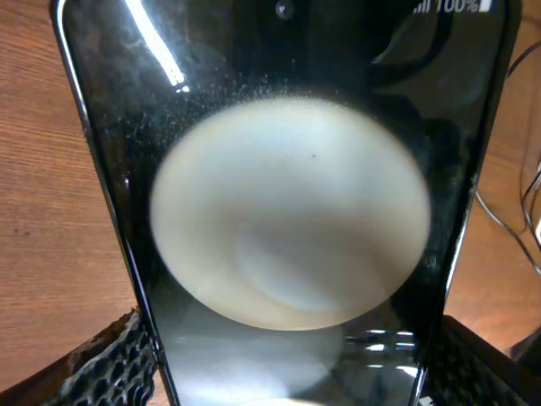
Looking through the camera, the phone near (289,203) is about 0.076 meters away.
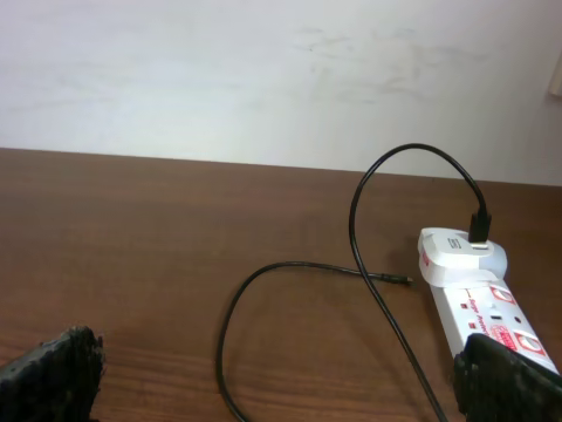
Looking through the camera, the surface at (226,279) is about 0.379 meters away.
